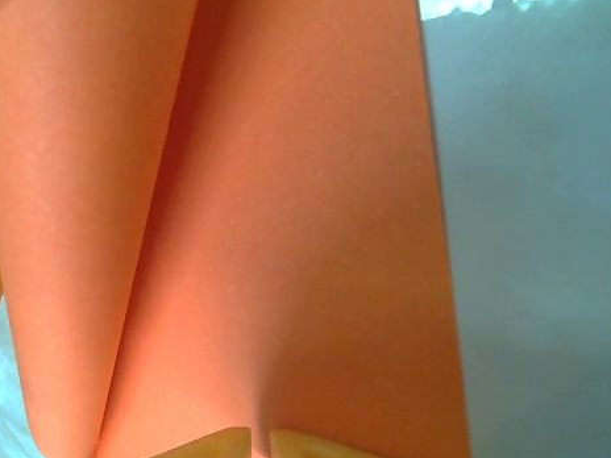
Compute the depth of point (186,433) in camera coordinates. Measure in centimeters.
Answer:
The depth is 10.3 centimeters.
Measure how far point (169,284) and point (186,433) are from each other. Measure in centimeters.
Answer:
Around 3.6 centimeters.
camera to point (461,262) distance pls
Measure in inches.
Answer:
Estimated at 2.2 inches.
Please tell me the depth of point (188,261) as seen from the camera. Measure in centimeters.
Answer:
Its depth is about 8.2 centimeters.
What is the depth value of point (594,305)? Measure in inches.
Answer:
Its depth is about 2.0 inches.
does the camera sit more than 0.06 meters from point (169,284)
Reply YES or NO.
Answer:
YES.
